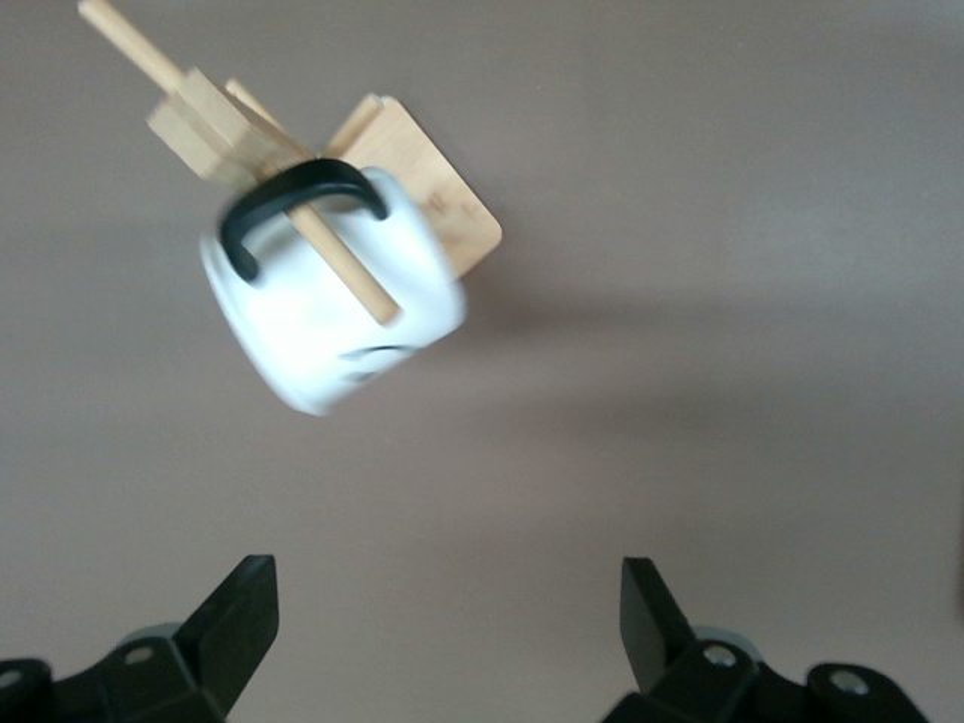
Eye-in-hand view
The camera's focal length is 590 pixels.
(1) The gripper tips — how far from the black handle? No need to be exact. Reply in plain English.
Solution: Looks like 15 cm.
